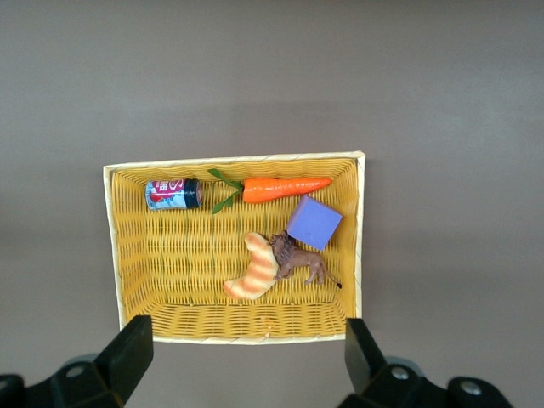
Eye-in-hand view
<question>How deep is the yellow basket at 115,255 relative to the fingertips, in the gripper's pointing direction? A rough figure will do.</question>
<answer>Moving straight along its axis, the tool tip reaches the level of the yellow basket at 115,255 after 0.35m.</answer>
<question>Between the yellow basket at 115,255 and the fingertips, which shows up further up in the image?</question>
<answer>In the image, the yellow basket at 115,255 appears further up.</answer>
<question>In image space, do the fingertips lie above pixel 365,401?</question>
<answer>Yes.</answer>
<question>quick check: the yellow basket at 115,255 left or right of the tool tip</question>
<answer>Compared with the jaws, the yellow basket at 115,255 is off to the left.</answer>
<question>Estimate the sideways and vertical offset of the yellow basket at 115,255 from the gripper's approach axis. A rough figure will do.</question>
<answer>The alignment correction needed for the yellow basket at 115,255 in the gripper's own frame is 0.23m left and 0.06m down.</answer>
